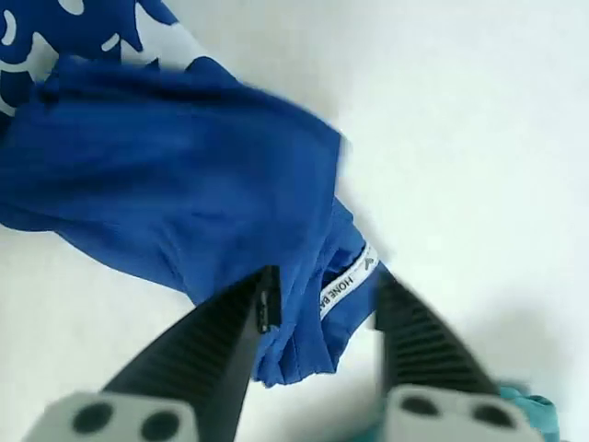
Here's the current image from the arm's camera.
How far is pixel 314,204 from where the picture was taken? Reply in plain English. Close to 171 millimetres.
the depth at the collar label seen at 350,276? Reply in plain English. I'd say 190 millimetres.
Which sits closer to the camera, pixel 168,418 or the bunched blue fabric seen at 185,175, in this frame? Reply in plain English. Pixel 168,418.
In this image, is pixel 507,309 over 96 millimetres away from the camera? Yes
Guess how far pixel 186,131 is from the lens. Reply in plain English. Estimated at 167 millimetres.
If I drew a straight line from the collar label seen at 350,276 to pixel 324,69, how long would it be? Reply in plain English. Looks like 92 millimetres.
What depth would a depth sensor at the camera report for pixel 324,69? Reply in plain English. Pixel 324,69 sits about 177 millimetres away.
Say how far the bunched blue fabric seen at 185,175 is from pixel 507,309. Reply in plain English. Approximately 180 millimetres.
